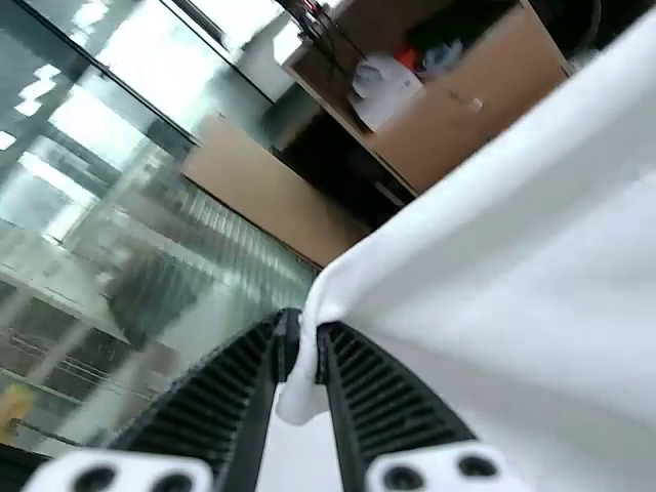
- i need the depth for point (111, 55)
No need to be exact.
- It's about 8 ft away.
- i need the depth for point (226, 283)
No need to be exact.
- It's about 7 ft away.
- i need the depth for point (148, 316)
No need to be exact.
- It's about 6 ft away.
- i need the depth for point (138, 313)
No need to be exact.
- It's about 6 ft away.
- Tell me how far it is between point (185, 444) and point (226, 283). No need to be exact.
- Straight line: 7 ft.
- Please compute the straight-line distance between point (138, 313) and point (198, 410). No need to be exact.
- Just about 6 ft.
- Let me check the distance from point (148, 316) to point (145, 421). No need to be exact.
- The distance is about 6 ft.
